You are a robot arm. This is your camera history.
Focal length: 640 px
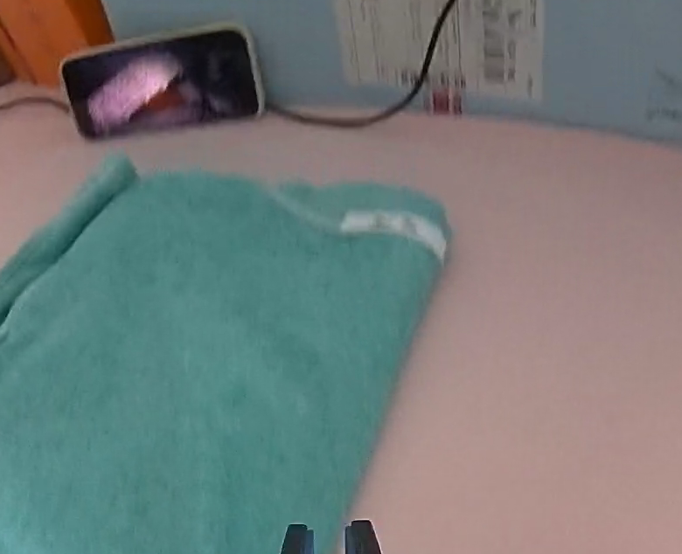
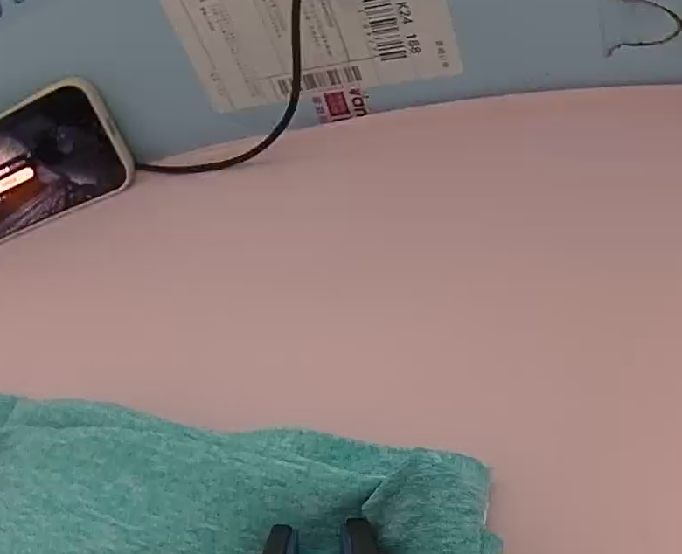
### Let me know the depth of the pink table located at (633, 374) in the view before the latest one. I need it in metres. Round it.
0.25

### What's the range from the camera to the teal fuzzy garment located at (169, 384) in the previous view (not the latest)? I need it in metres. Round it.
0.27

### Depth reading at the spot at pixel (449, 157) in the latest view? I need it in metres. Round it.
0.27

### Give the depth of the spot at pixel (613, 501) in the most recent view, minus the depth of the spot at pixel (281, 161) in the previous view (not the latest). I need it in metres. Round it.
-0.25

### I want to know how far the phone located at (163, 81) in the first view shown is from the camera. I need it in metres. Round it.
0.44

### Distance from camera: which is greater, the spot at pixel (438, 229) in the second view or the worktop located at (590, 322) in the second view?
spot at pixel (438, 229) in the second view

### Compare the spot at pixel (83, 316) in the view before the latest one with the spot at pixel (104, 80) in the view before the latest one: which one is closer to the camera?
spot at pixel (83, 316) in the view before the latest one

